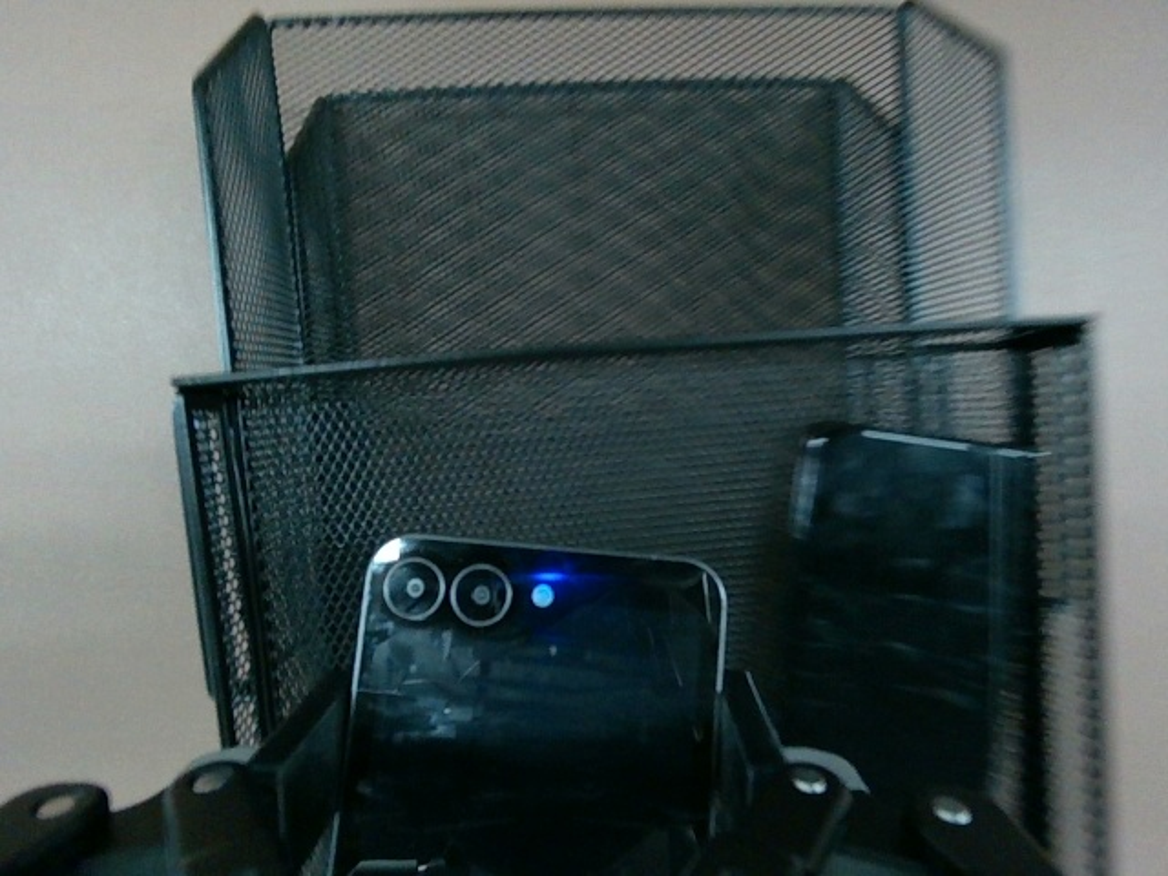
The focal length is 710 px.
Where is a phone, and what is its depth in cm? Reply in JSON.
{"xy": [909, 619], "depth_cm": 20.9}
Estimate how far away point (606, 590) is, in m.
0.15
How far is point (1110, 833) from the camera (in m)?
0.20
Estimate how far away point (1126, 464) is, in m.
0.36
